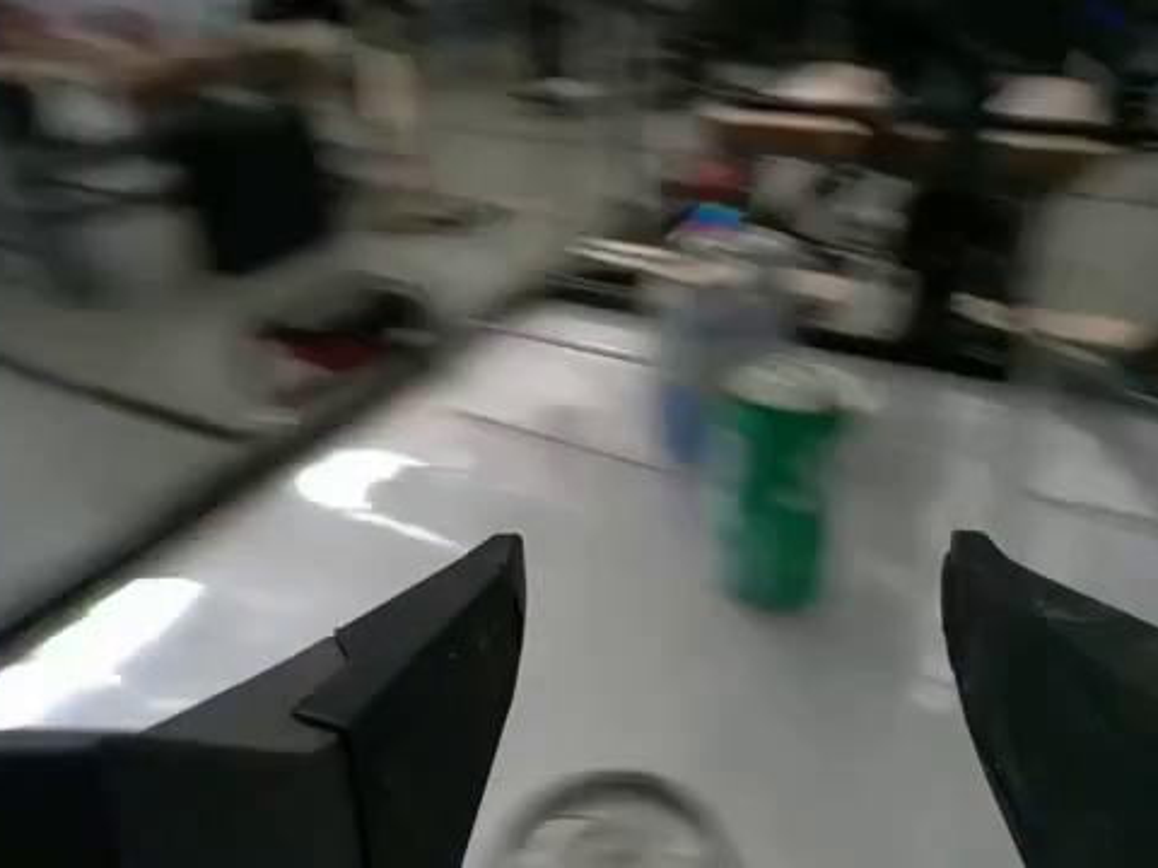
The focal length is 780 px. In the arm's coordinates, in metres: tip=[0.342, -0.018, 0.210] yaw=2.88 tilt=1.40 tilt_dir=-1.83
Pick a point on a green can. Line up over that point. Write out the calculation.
Green can: at (780, 485)
Going straight down, the gripper lands: below the image
Gap right in the image: about 0.042 m
Gap up in the image: about 0.215 m
Image right, in the arm's axes = (cos(yaw), sin(yaw)) = (cos(2.88), sin(2.88)) = (-0.966, 0.259)
Image up, in the arm's axes = (-sin(yaw), cos(yaw)) = (-0.259, -0.966)
Move = gap right * image right + gap up * image up = 0.042 * (-0.966, 0.259) + 0.215 * (-0.259, -0.966) = (-0.096, -0.197) m
Goal = tip + move = (0.342, -0.018) + (-0.096, -0.197) = (0.246, -0.215) m
Length of the move = sqrt((-0.096)^2 + (-0.197)^2) = 0.219 m
Lined up before the move (within 0.02 m)? 0.219 >= 0.02, so no
